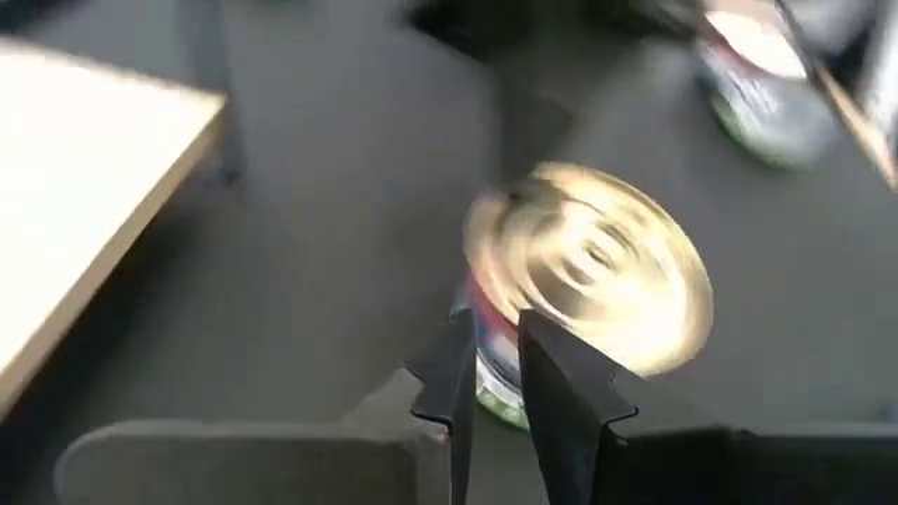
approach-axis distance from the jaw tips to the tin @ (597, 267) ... 5.4 cm
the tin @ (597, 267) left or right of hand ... right
